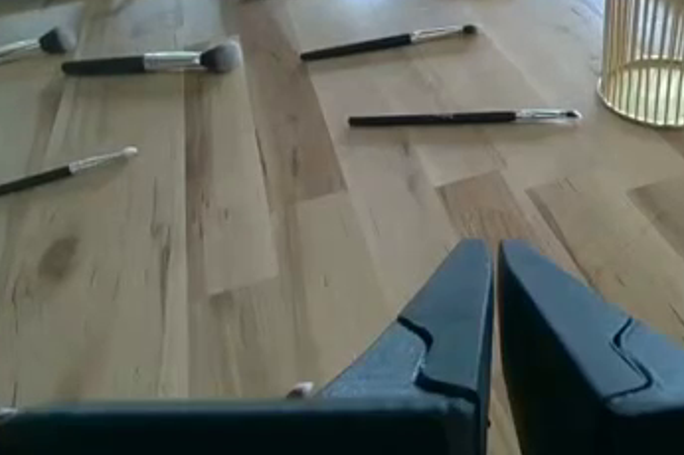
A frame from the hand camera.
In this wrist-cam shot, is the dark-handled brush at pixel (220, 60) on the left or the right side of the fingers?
left
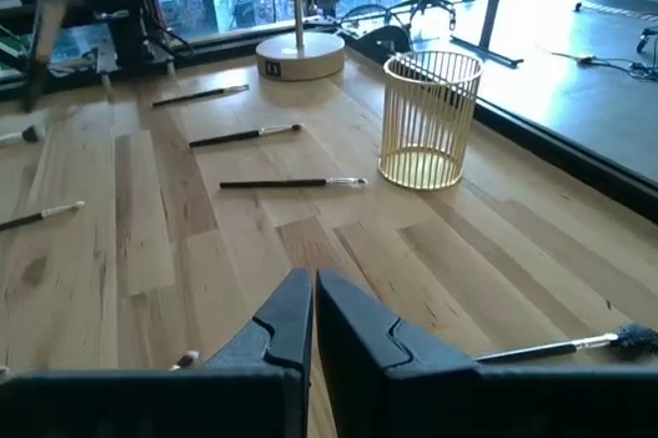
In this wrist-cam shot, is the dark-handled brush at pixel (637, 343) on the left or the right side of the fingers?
right
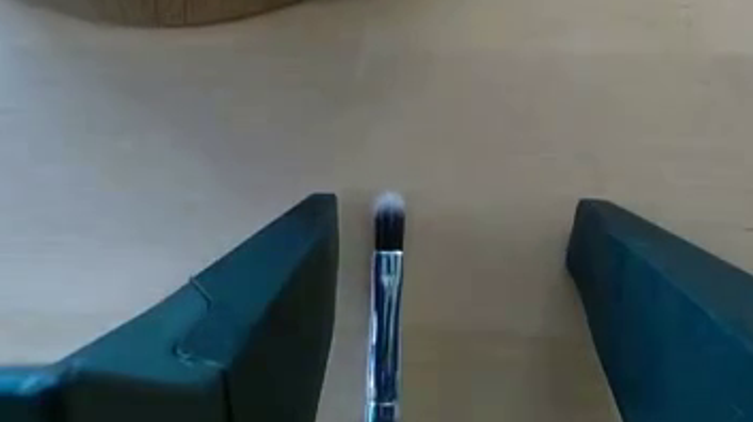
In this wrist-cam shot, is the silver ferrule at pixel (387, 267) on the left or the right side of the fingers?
left
